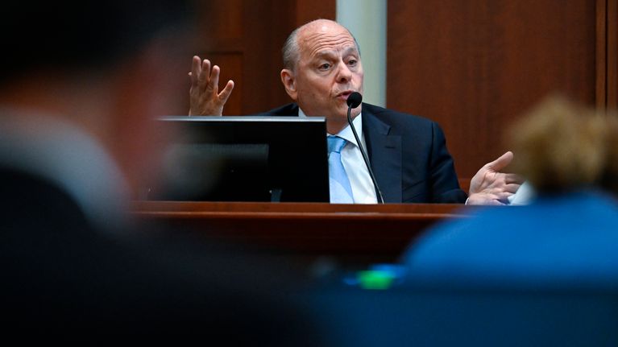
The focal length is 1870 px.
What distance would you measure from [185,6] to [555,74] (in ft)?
26.8

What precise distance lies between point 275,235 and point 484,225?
6.74 ft

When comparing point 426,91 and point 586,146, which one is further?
point 426,91

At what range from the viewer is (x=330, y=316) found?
4.79ft

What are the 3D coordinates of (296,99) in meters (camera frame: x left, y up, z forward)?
(0.05, 0.31, 7.82)

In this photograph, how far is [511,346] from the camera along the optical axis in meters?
1.73

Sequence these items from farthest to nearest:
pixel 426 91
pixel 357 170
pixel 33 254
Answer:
pixel 426 91
pixel 357 170
pixel 33 254

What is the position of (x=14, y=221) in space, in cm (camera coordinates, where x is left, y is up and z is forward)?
(18, -3, 111)

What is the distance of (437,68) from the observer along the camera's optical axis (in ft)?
31.0

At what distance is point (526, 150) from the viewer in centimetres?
224

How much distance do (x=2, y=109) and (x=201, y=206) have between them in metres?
3.03

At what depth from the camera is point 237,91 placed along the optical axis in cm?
1007

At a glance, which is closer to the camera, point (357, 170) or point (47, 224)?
point (47, 224)

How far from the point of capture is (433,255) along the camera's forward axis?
6.77 ft

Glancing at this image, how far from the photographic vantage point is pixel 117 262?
3.61ft

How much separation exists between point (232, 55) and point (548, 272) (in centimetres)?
850

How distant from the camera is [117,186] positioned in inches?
48.3

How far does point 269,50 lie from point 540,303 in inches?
334

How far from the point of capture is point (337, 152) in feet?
23.1

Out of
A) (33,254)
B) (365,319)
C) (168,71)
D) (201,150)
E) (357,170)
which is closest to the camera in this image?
(33,254)

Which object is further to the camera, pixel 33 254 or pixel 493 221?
pixel 493 221

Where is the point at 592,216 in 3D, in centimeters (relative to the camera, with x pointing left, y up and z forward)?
(-31, -5, 205)

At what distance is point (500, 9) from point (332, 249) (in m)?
5.50
